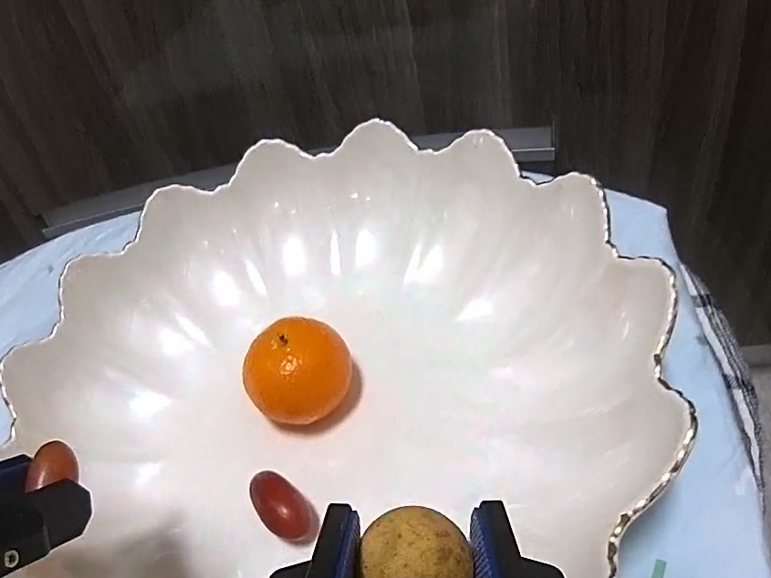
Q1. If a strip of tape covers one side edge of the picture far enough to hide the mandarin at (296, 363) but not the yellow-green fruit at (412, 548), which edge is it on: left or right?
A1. Left

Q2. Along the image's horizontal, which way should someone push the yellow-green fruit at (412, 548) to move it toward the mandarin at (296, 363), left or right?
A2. Left

